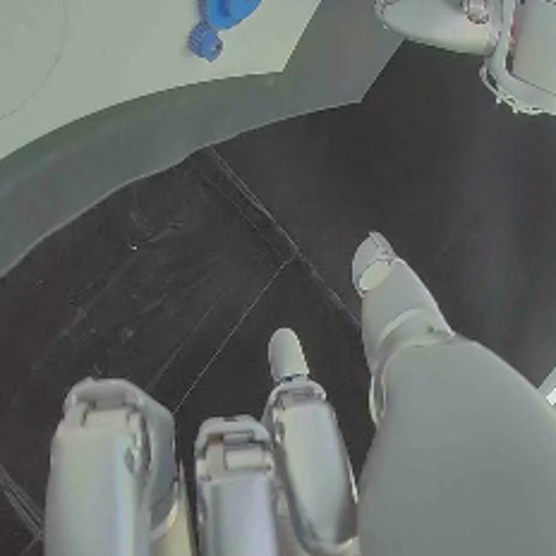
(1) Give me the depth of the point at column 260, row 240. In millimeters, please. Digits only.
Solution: 1003
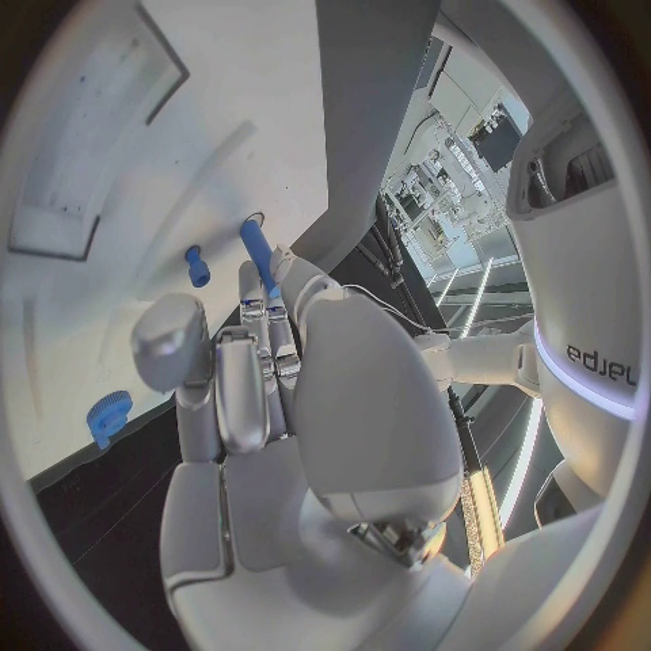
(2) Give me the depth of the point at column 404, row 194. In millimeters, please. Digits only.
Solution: 3018
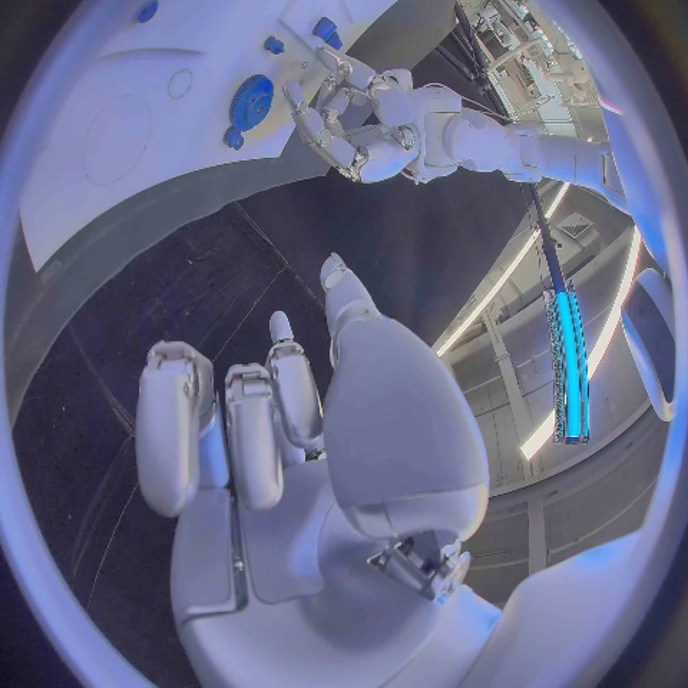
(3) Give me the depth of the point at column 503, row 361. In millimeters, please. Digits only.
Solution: 1742
